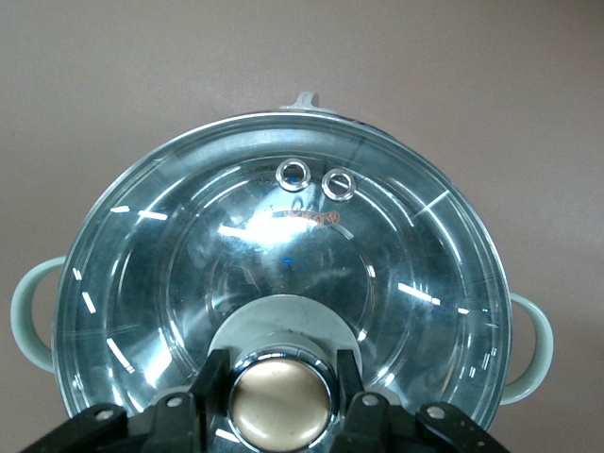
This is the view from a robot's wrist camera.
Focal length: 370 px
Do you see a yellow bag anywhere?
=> no
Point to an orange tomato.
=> not in the image
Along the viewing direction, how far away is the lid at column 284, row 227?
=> 18.7 cm
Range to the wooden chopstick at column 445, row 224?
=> no wooden chopstick in this image
